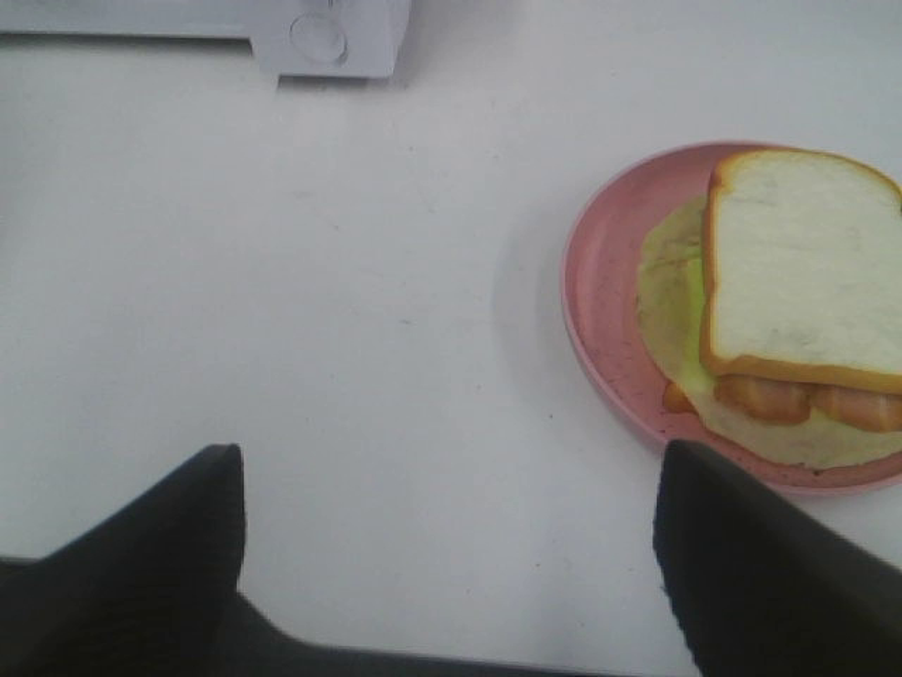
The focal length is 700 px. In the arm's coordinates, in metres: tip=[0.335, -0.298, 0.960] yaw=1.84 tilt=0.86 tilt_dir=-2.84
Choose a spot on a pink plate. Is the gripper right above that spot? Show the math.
Pink plate: pixel (630, 205)
Spot straight below the gripper: (456, 620)
Gap right in the image ≈ 0.107 m
Gap up in the image ≈ 0.228 m
Image right, in the arm's axes = (cos(yaw), sin(yaw)) = (cos(1.84), sin(1.84)) = (-0.266, 0.964)
Image up, in the arm's axes = (-sin(yaw), cos(yaw)) = (-0.964, -0.266)
Move = gap right * image right + gap up * image up = 0.107 * (-0.266, 0.964) + 0.228 * (-0.964, -0.266) = (-0.248, 0.042) m
Target = tip + move = (0.335, -0.298) + (-0.248, 0.042) = (0.087, -0.256) m
Distance to move = sqrt((-0.248)^2 + 0.042^2) = 0.252 m
Lined up (within 0.02 m)? 0.252 >= 0.02, so no
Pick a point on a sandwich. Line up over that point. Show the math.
Sandwich: pixel (768, 299)
Spot straight below the gripper: (456, 620)
Gap right in the image ≈ 0.151 m
Gap up in the image ≈ 0.136 m
Image right, in the arm's axes = (cos(yaw), sin(yaw)) = (cos(1.84), sin(1.84)) = (-0.266, 0.964)
Image up, in the arm's axes = (-sin(yaw), cos(yaw)) = (-0.964, -0.266)
Move = gap right * image right + gap up * image up = 0.151 * (-0.266, 0.964) + 0.136 * (-0.964, -0.266) = (-0.171, 0.109) m
Target = tip + move = (0.335, -0.298) + (-0.171, 0.109) = (0.164, -0.189) m
Distance to move = sqrt((-0.171)^2 + 0.109^2) = 0.203 m
Lined up before moving (within 0.02 m)? 0.203 >= 0.02, so no
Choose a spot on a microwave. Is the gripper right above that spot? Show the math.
Microwave: pixel (327, 38)
Spot straight below the gripper: (456, 620)
Gap right in the image ≈ -0.079 m
Gap up in the image ≈ 0.340 m
Image right, in the arm's axes = (cos(yaw), sin(yaw)) = (cos(1.84), sin(1.84)) = (-0.266, 0.964)
Image up, in the arm's axes = (-sin(yaw), cos(yaw)) = (-0.964, -0.266)
Move = gap right * image right + gap up * image up = -0.079 * (-0.266, 0.964) + 0.340 * (-0.964, -0.266) = (-0.307, -0.167) m
Target = tip + move = (0.335, -0.298) + (-0.307, -0.167) = (0.028, -0.465) m
Distance to move = sqrt((-0.307)^2 + (-0.167)^2) = 0.349 m
Lined up (within 0.02 m)? 0.349 >= 0.02, so no
